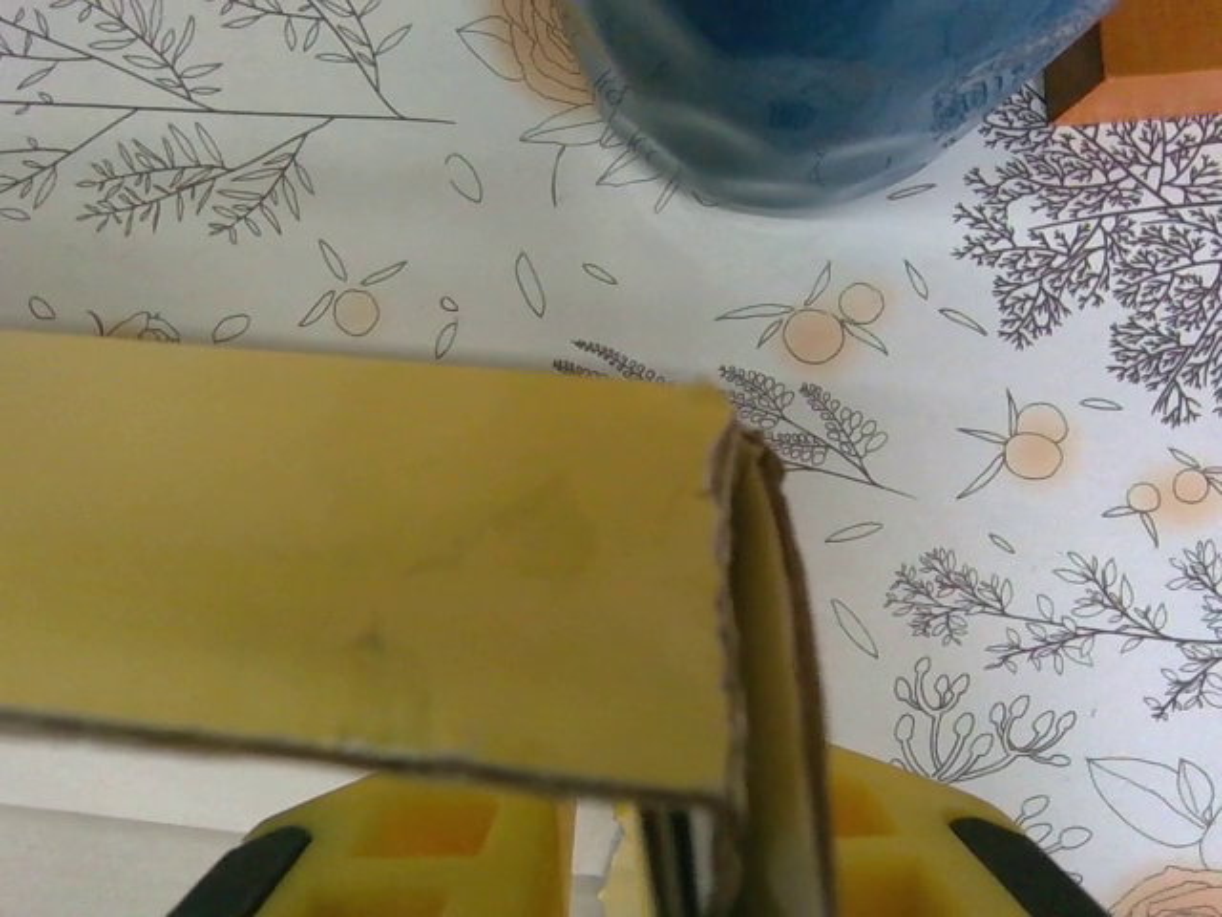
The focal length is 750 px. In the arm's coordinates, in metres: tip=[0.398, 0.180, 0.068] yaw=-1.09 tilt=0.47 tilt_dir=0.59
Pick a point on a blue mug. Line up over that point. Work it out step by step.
Blue mug: at (821, 98)
Going straight down, the gripper lands at: (636, 647)
Error right in the image ≈ 0.024 m
Error up in the image ≈ 0.079 m
Image right, in the arm's axes = (cos(yaw), sin(yaw)) = (cos(-1.09), sin(-1.09)) = (0.462, -0.887)
Image up, in the arm's axes = (-sin(yaw), cos(yaw)) = (0.887, 0.462)
Move = error right × image right + error up × image up = 0.024 × (0.462, -0.887) + 0.079 × (0.887, 0.462) = (0.081, 0.015) m
Target = tip + move = (0.398, 0.180) + (0.081, 0.015) = (0.479, 0.195) m
Distance to move = √(0.081² + 0.015²) = 0.082 m
Lined up before moving (within 0.02 m)? 0.082 ≥ 0.02, so no
